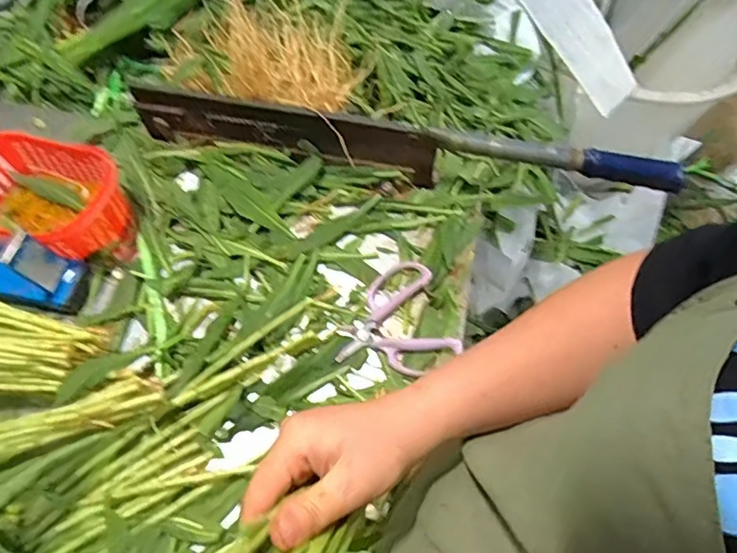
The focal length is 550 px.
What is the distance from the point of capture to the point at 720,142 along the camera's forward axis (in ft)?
5.484

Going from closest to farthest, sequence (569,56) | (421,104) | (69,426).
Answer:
1. (69,426)
2. (421,104)
3. (569,56)

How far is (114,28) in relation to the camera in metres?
0.987

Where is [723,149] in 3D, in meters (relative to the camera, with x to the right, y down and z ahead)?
(1.081, -0.385, 1.677)

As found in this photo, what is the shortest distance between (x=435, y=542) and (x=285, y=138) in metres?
0.525

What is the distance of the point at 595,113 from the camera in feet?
3.884

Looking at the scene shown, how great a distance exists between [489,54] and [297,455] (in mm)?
959

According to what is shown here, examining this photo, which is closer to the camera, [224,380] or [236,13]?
[224,380]

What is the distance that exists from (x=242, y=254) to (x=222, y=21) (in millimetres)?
345

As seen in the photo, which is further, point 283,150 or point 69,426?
point 283,150

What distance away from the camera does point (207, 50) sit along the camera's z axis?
74.9 centimetres

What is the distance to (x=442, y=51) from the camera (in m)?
0.976

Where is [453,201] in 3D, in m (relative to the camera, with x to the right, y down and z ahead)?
(0.109, -0.095, 0.704)

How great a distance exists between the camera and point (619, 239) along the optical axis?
143.6cm

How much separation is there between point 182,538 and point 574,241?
118.9cm

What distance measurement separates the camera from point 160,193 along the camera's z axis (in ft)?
2.366

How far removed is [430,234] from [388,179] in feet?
0.291

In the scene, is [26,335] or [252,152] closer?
[26,335]

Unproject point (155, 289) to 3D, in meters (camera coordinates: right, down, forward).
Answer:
(-0.254, 0.016, 0.659)

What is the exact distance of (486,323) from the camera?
4.293ft

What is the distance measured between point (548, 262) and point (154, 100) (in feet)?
3.313

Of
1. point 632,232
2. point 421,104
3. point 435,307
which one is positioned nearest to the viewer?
point 435,307

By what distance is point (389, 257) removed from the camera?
2.269 feet
